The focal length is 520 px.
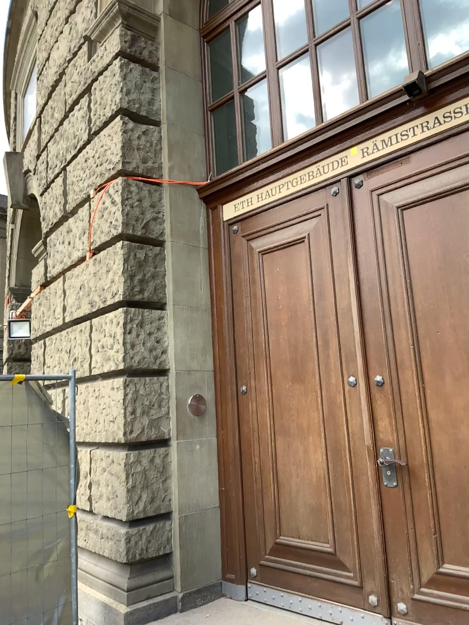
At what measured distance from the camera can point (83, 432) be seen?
402 cm

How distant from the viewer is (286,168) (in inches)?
149

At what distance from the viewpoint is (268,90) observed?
13.3 feet

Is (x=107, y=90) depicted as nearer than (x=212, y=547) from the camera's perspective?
No

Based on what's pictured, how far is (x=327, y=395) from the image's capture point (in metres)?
3.39

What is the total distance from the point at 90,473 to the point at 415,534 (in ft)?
7.63

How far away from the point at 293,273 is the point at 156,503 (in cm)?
190

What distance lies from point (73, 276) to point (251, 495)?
238 centimetres

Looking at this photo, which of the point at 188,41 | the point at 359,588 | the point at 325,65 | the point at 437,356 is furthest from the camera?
the point at 188,41

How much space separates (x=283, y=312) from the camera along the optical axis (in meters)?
3.72

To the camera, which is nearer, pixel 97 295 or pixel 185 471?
pixel 185 471

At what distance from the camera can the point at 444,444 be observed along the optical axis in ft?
9.34

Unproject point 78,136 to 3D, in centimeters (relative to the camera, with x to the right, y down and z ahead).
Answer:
(-145, -161, 482)

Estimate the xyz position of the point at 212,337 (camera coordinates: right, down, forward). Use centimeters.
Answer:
(-18, 21, 417)

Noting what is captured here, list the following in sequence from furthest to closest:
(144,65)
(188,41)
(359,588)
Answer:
(188,41) → (144,65) → (359,588)

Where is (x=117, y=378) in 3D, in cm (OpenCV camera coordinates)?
(-86, 49, 380)

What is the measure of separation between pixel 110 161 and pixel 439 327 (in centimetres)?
286

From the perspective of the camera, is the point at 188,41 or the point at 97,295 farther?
the point at 188,41

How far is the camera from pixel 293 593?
11.2ft

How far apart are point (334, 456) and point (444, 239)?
4.87 ft

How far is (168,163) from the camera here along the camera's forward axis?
420 centimetres

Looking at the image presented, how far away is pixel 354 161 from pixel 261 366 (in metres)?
1.56

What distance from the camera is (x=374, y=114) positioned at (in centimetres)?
325
